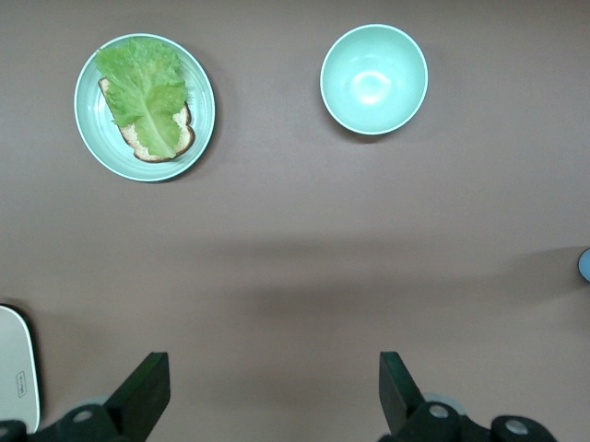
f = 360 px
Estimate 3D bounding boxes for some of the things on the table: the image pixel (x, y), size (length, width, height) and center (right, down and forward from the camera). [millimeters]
- mint green bowl: [373, 79], [132, 130, 50], [102, -185, 480] mm
- mint green plate: [93, 117], [198, 198, 21], [-213, -160, 513] mm

